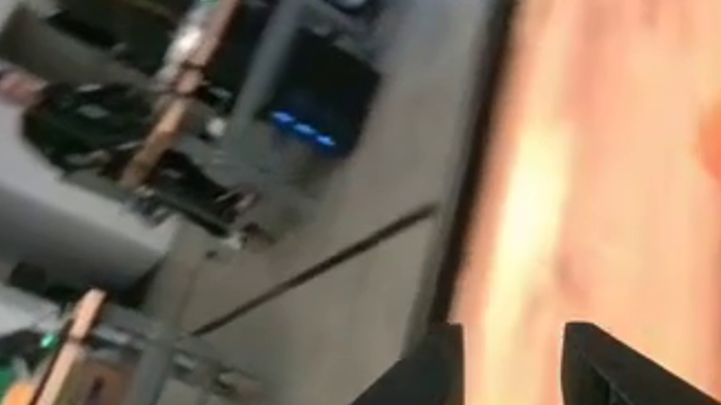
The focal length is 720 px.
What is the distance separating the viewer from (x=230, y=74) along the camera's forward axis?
11.950 ft

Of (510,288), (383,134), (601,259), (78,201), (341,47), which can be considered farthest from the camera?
(78,201)

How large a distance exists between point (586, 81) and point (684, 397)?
408mm

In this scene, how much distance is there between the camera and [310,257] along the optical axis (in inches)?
139.26

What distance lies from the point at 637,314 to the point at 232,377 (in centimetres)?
315.9

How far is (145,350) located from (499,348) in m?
2.771

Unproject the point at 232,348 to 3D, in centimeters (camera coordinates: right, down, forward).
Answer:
(-66.9, 78.3, 394.4)

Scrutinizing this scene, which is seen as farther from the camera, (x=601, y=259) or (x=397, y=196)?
(x=397, y=196)

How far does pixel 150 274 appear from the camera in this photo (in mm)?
5568

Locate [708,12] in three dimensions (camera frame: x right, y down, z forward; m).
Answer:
(0.190, -0.104, 0.375)

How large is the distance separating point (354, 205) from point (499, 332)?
9.538 feet

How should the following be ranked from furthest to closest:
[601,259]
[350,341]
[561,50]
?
[350,341], [561,50], [601,259]

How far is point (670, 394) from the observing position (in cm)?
7.5

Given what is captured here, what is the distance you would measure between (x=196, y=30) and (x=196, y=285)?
7.103 ft

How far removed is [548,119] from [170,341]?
9.157 feet

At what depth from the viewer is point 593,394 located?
0.275ft

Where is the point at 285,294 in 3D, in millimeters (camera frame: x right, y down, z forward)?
(-354, 457, 3612)

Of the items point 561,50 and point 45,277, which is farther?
point 45,277

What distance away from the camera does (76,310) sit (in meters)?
2.760

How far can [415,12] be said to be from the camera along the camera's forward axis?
3811 mm

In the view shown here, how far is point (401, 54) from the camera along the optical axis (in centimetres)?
369.7

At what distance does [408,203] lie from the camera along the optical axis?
2.811m

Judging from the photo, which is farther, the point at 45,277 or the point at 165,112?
the point at 45,277
